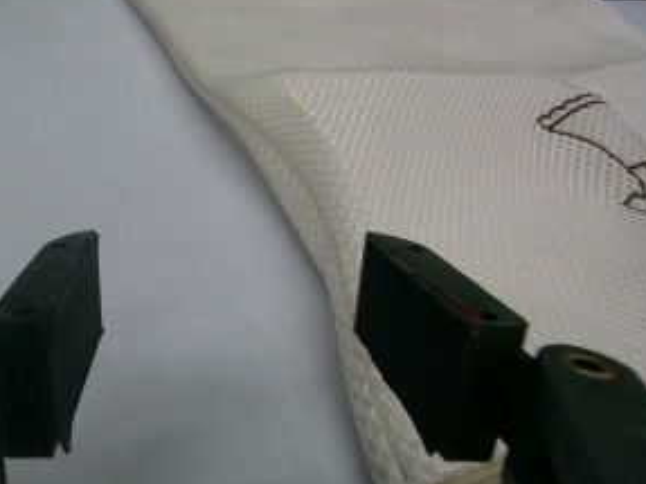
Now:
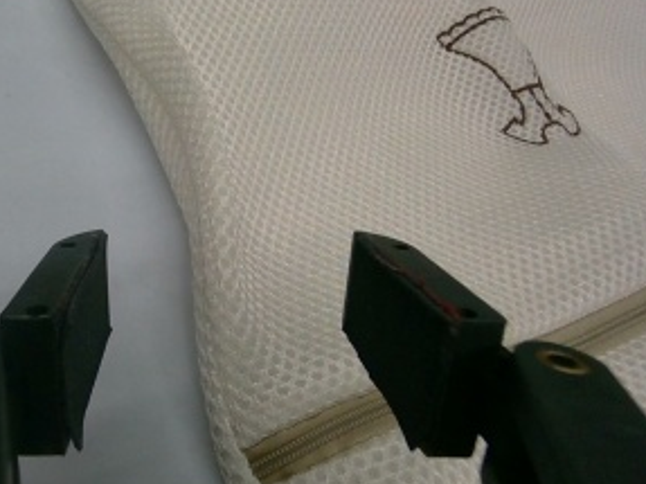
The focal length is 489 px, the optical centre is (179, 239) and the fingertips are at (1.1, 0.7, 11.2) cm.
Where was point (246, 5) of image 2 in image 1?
[359, 86]
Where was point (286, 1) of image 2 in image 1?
[394, 84]
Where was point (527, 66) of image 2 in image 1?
[638, 145]
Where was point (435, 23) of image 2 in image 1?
[534, 107]
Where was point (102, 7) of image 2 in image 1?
[228, 87]
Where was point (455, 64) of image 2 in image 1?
[561, 143]
